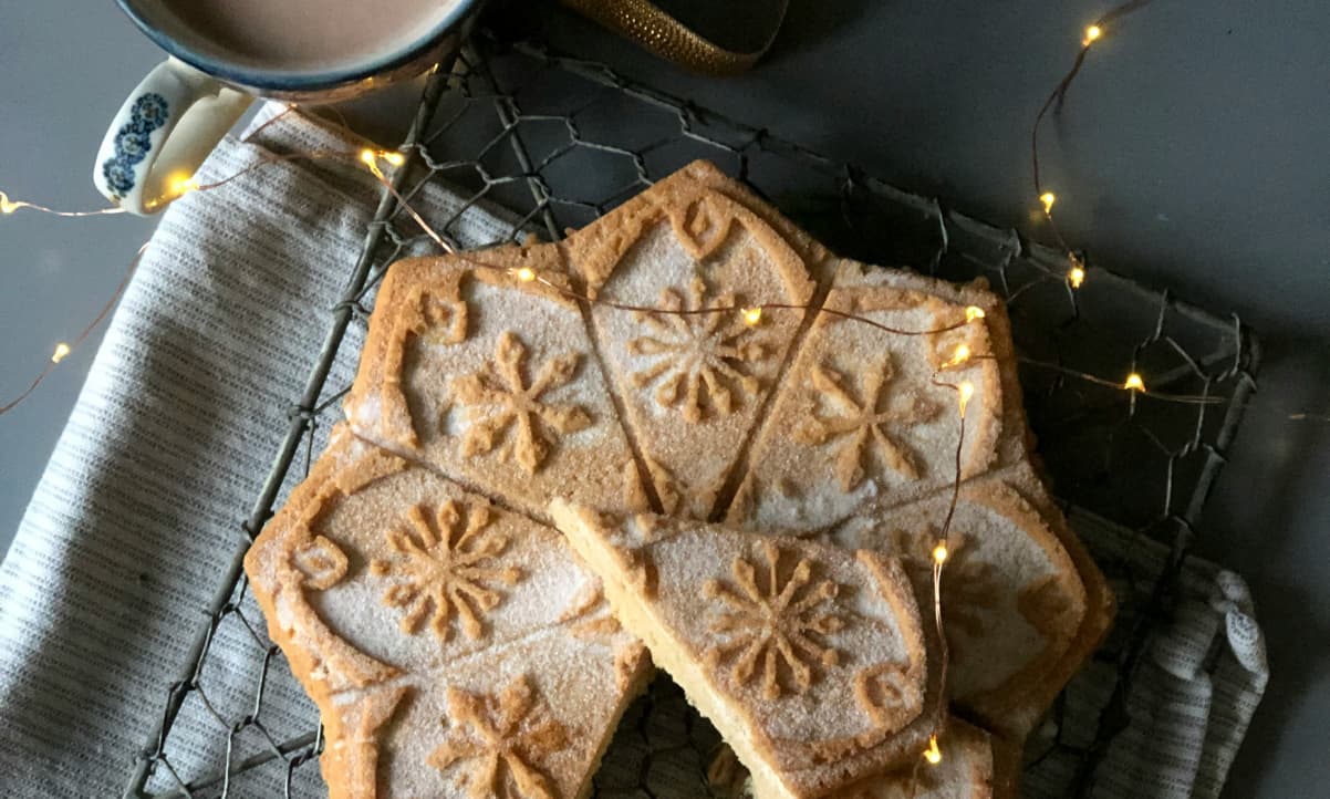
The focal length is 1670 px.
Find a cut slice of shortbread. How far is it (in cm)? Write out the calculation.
Position in the image: (710, 330)
Endpoints: (692, 165), (692, 516)
Apparent span = 516 − 165 = 351 px
Physical span ≈ 9.6 cm
Depth = focal length × physical span / apparent span = 1670 × 9.6 / 351 = 45.7 cm
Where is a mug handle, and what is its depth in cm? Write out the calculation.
Position in the image: (164, 136)
Endpoints: (110, 198), (212, 79)
Apparent span = √((212 − 110)² + (198 − 79)²) = 157 px
Physical span ≈ 4.2 cm
Depth = focal length × physical span / apparent span = 1670 × 4.2 / 157 = 44.7 cm
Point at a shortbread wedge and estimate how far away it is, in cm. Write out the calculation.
Position in the image: (771, 644)
Endpoints: (553, 502), (926, 739)
Apparent span = √((926 − 553)² + (739 − 502)²) = 442 px
Physical span ≈ 11.0 cm
Depth = focal length × physical span / apparent span = 1670 × 11.0 / 442 = 41.6 cm
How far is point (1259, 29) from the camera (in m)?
0.55
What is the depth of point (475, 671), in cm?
43.6
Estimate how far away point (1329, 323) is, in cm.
53.9
